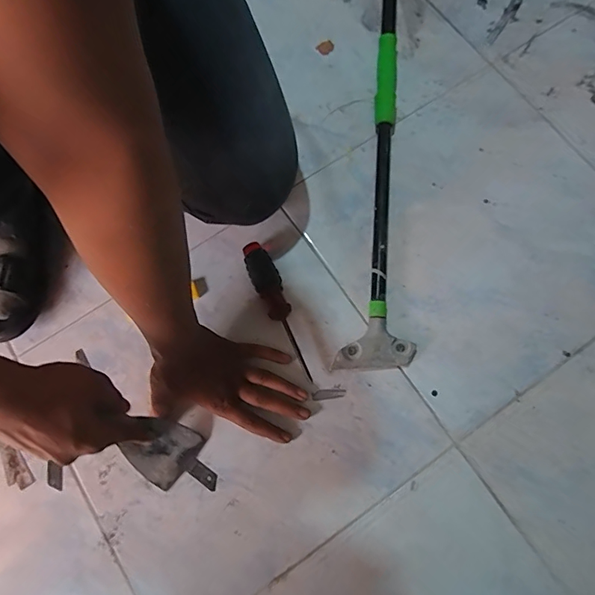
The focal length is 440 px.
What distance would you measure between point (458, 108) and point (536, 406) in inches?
16.89

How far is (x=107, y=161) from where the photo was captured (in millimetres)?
255

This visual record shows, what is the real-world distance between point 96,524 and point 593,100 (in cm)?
87.8

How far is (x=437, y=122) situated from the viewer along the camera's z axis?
646mm

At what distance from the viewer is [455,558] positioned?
0.494 m

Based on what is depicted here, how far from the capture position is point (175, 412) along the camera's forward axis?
1.656 feet

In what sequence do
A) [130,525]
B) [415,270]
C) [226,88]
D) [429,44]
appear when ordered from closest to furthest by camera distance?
[226,88]
[130,525]
[415,270]
[429,44]

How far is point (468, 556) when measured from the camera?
493 mm

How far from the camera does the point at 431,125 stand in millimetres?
643

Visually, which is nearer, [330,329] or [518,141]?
[330,329]

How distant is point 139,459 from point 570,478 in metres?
0.495

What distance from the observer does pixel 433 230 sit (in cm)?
59.8

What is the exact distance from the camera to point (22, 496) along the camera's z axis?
52.1cm

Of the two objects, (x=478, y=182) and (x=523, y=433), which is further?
(x=478, y=182)

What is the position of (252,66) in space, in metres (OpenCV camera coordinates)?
(-0.047, -0.242, 0.463)

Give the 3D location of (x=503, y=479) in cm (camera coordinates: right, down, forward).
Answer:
(23.8, 21.0, 51.2)

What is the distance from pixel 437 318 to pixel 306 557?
0.321 metres

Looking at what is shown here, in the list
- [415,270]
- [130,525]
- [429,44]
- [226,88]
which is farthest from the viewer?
[429,44]

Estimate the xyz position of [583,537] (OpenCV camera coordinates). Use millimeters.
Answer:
(321, 270, 497)

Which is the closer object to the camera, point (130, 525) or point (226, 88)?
point (226, 88)

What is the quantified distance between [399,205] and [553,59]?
341mm

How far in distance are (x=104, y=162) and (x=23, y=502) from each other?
46.2cm

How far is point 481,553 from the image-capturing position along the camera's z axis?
494 mm
